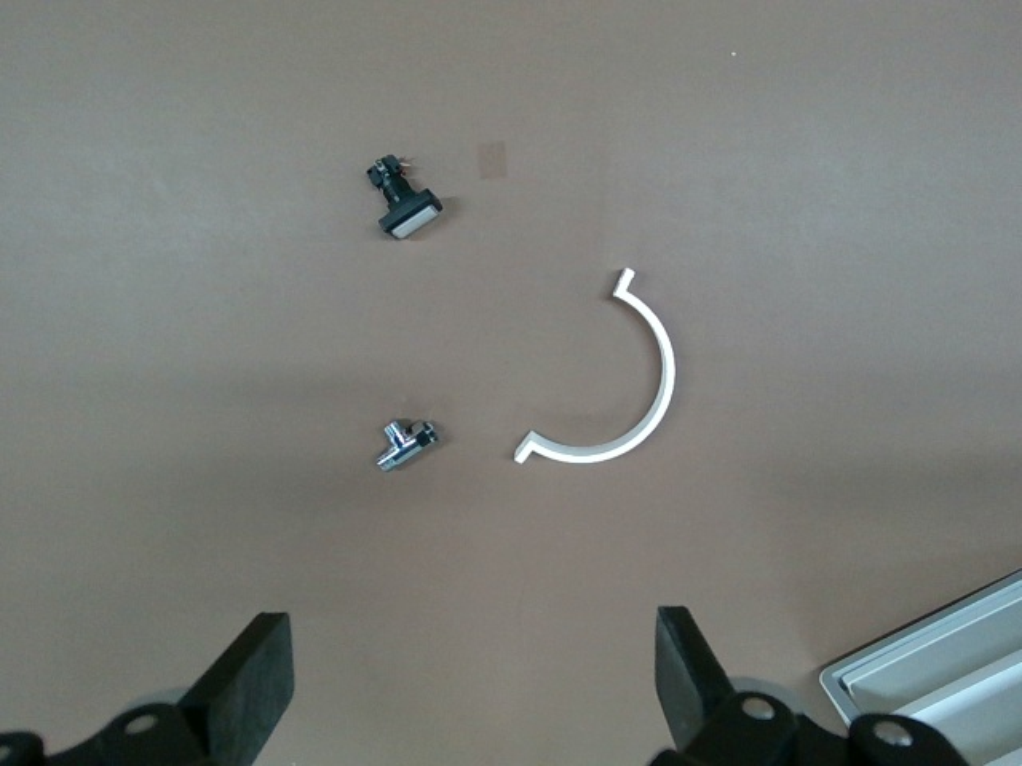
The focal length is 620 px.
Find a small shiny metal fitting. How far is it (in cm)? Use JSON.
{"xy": [408, 444], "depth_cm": 55.4}
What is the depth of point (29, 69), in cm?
52.8
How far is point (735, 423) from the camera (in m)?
0.554
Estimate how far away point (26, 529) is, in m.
0.603
